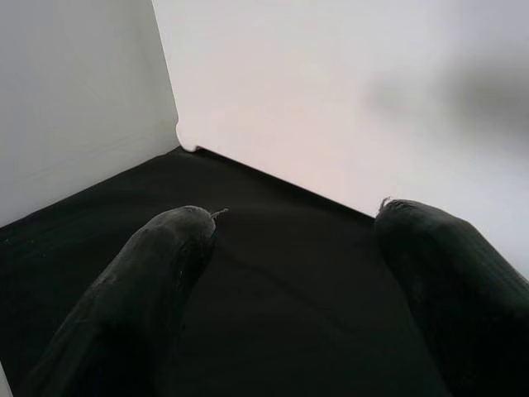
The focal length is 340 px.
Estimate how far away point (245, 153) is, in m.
0.490
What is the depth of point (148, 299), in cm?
6.2
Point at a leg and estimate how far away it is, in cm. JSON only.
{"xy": [162, 252], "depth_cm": 7.0}
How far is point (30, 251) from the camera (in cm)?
40.0
